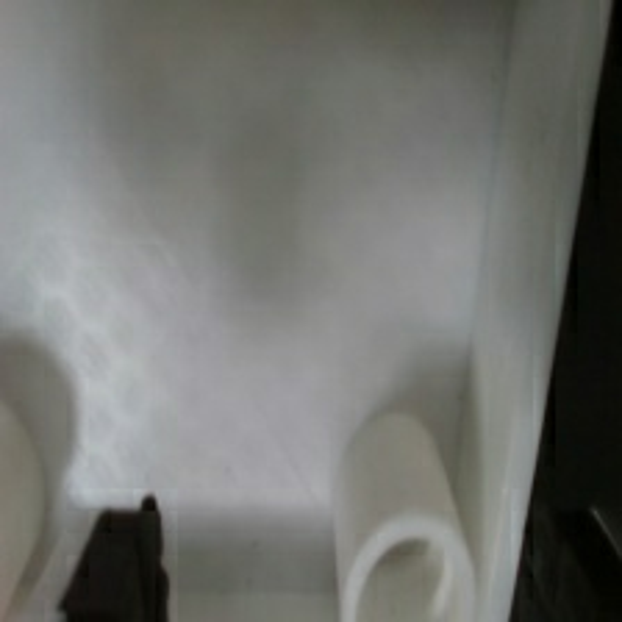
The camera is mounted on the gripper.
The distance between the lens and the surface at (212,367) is 153 millimeters.
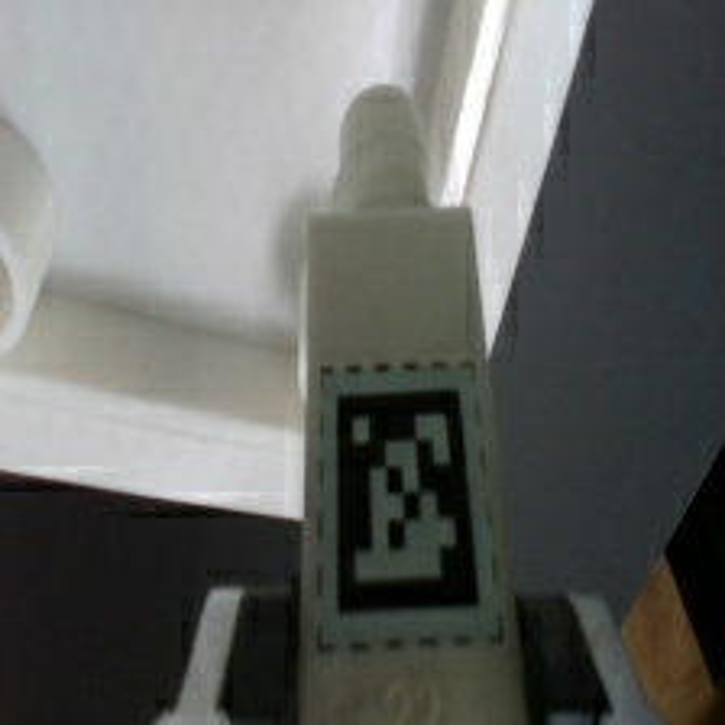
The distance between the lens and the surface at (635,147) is 187 millimeters.
